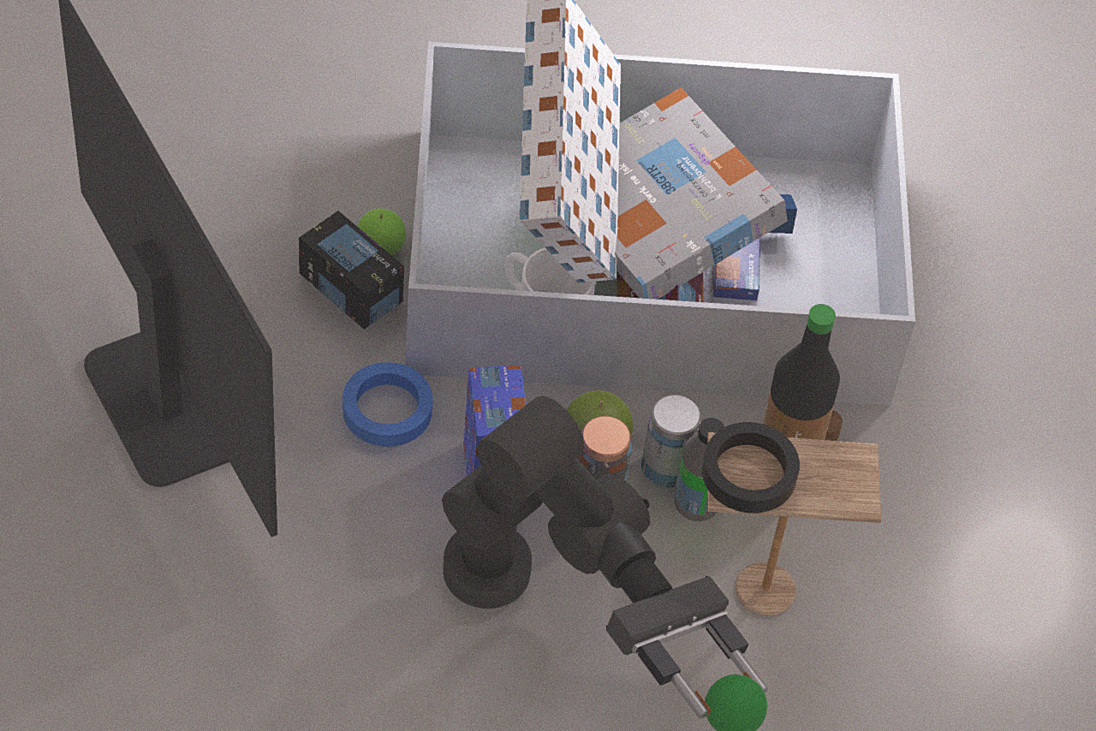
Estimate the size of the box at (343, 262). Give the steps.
Physical size ≈ 14.3 cm
Edge pixels: (307, 231), (395, 307)
Size in pixels = sqrt((395 - 307)^2 + (307 - 231)^2) = 116 px
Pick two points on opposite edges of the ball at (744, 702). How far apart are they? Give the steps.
Physical size ≈ 6.4 cm
Edge pixels: (705, 702), (766, 702)
Size in pixels = 766 - 705 = 61 px
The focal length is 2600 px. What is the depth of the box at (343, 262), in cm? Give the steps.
Distance from the camera = focal length * physical size / size in pixels = 2600 * 14.3 / 116 = 320.5 cm
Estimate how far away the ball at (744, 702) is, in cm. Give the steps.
Distance from the camera = focal length * physical size / size in pixels = 2600 * 6.4 / 61 = 272.8 cm
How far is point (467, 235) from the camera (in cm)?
332.2
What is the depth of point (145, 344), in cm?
304.8
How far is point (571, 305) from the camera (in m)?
3.068
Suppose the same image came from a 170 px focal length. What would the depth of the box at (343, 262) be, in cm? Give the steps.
Distance from the camera = focal length * physical size / size in pixels = 170 * 14.3 / 116 = 21.0 cm
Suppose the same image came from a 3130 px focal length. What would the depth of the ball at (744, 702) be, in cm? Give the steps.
Distance from the camera = focal length * physical size / size in pixels = 3130 * 6.4 / 61 = 328.4 cm
